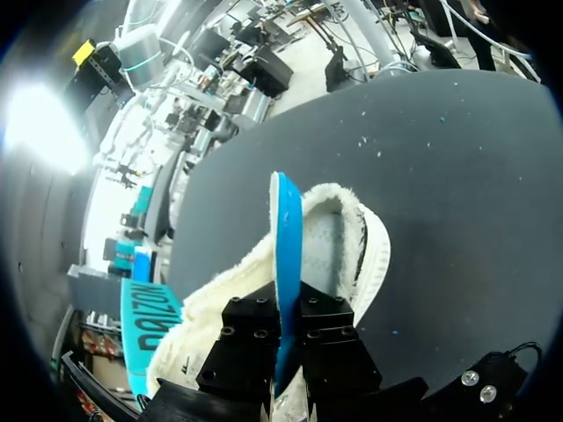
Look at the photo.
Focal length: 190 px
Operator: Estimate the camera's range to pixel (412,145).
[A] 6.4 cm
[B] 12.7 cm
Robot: [B]
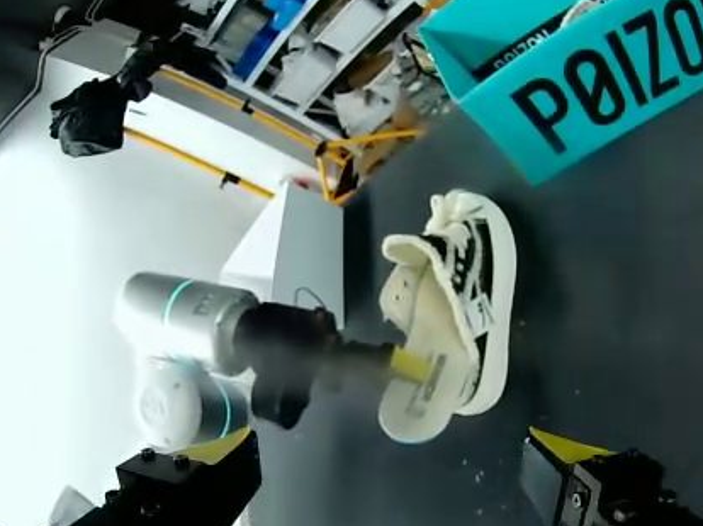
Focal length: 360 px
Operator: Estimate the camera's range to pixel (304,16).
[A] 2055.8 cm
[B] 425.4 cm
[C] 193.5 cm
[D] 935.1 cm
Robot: [C]
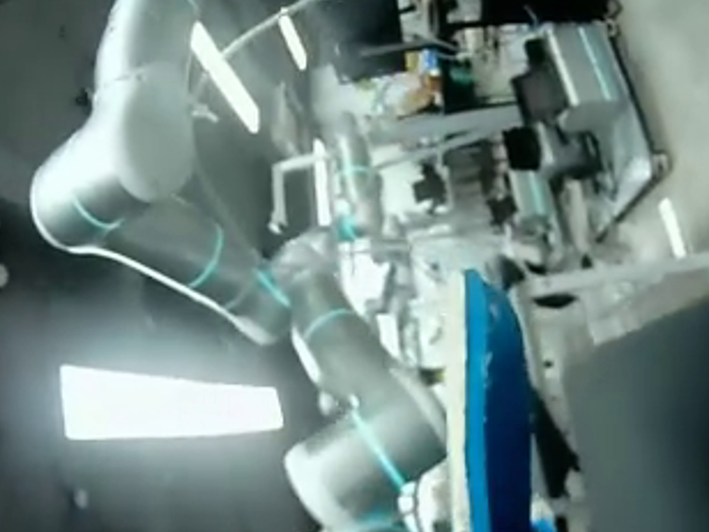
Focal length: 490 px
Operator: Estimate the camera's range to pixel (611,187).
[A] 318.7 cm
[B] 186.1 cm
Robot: [B]
